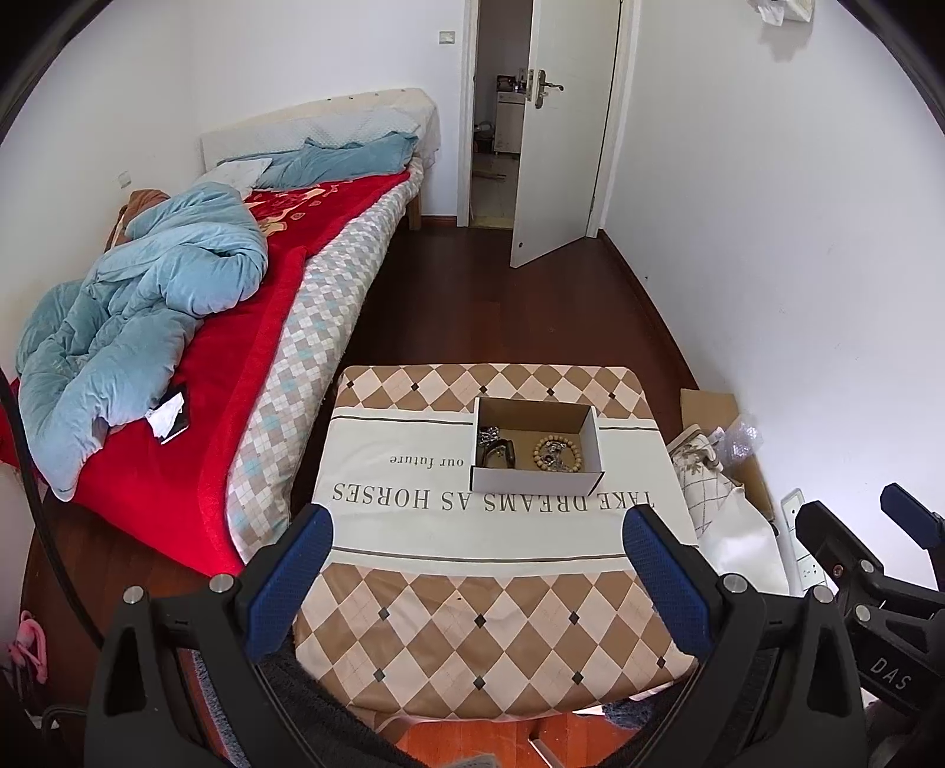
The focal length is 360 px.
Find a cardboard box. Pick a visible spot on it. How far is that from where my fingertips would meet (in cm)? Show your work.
Where the fingertips would meet: pixel (475, 495), depth ≈ 13.1 cm
Cardboard box: pixel (523, 422), depth ≈ 57.1 cm
Ahead = object depth - fingertip depth = 57.1 - 13.1 = 44.0 cm
Right of the fingertips ≈ 7.6 cm
Down from the fingertips ≈ -0.1 cm
Straight-line distance = √(ahead² + right² + down²) = √(44.0² + 7.6² + (-0.1)²) = 44.7 cm
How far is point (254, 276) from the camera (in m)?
0.674
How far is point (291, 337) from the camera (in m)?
0.683
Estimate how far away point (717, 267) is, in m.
1.029
